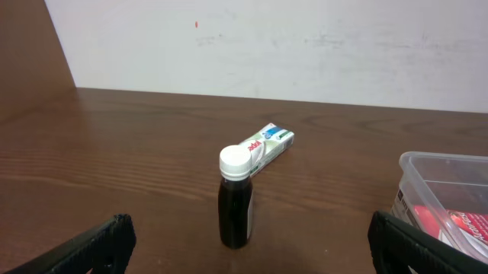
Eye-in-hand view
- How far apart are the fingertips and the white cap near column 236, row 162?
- 5.2 inches
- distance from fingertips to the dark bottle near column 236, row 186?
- 5.5 inches
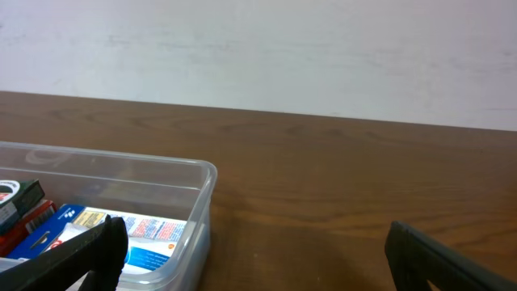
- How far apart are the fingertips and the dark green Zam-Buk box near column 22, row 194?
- 11.3 inches
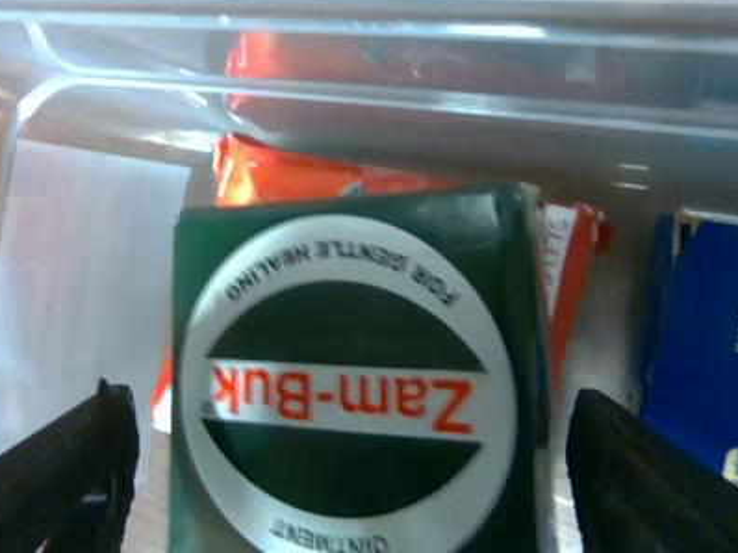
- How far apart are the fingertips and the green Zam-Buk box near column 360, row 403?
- 0.3 inches
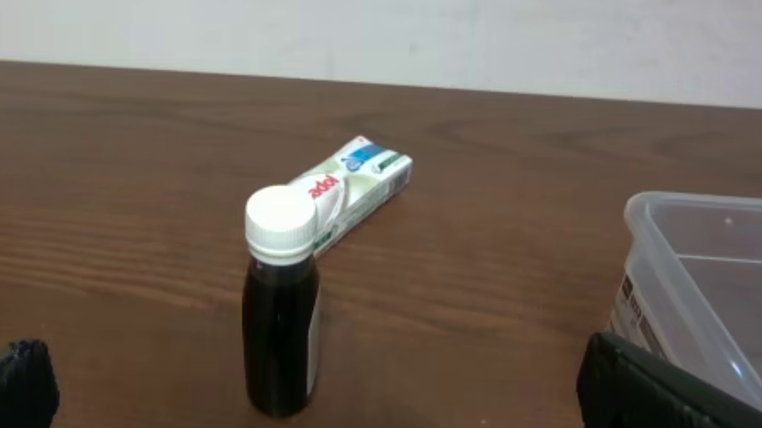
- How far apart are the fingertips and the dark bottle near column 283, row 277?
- 5.5 inches
